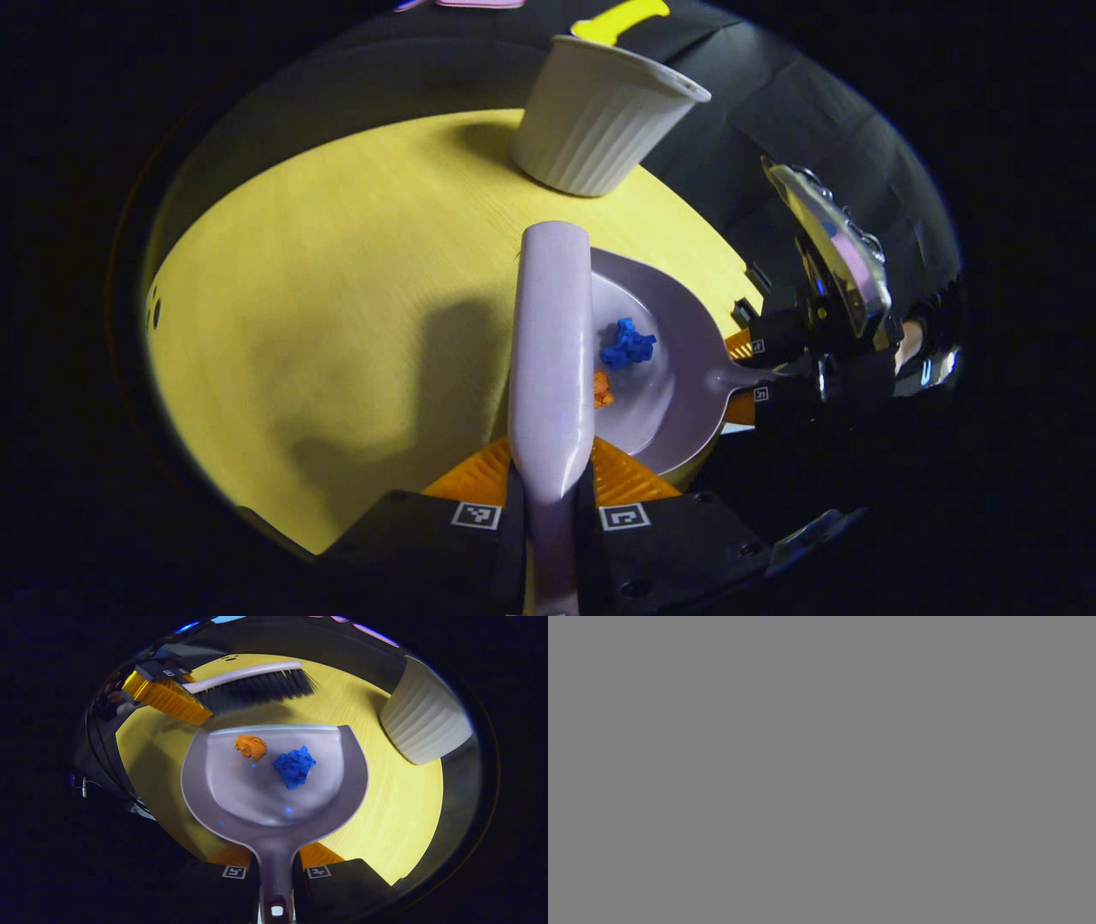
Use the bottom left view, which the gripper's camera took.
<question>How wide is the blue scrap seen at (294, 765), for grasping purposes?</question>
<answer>About 44 millimeters.</answer>
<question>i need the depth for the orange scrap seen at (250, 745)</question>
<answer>About 161 millimeters.</answer>
